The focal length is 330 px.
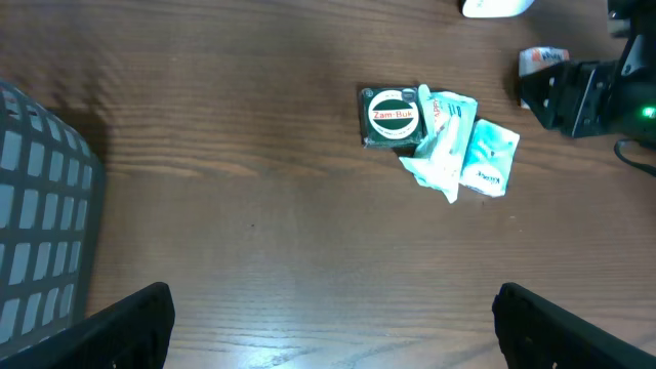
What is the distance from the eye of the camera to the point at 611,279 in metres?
0.384

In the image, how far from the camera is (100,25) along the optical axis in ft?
1.221

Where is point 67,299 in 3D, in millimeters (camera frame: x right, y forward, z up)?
(-234, 292, -101)

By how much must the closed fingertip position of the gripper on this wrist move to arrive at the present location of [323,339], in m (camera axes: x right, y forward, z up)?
(-0.006, 0.247, -0.125)

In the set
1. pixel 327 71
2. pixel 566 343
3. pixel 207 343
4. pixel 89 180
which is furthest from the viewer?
pixel 327 71

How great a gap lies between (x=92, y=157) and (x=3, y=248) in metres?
0.136

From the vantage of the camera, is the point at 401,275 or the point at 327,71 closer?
the point at 401,275

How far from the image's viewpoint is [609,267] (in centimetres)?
38.6

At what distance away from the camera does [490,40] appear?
0.419 m

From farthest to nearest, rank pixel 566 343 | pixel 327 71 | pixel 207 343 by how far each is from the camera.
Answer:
pixel 327 71 > pixel 207 343 > pixel 566 343

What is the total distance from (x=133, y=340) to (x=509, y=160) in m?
0.381

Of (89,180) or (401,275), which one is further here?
(401,275)

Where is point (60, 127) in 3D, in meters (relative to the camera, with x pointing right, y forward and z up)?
(-0.218, 0.267, 0.047)

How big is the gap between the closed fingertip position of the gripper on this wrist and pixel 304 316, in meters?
0.270

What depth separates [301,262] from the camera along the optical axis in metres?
0.353

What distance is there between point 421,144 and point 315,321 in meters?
0.220

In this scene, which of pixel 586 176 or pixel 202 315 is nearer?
pixel 202 315

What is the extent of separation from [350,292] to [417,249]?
3.47 inches

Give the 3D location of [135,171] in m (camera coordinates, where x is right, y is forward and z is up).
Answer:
(-0.206, 0.350, 0.015)

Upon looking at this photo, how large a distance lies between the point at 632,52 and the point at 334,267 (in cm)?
33.1

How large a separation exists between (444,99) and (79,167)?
358 millimetres

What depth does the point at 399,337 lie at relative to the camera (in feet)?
1.150

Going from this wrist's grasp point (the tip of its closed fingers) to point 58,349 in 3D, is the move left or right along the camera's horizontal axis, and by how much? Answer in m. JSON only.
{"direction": "left", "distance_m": 0.048}

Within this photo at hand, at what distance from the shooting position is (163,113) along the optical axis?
0.363m

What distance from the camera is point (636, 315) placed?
37.9cm

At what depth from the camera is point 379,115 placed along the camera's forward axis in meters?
0.361

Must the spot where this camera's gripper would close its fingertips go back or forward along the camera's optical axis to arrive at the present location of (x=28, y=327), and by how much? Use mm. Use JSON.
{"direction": "forward", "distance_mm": 143}
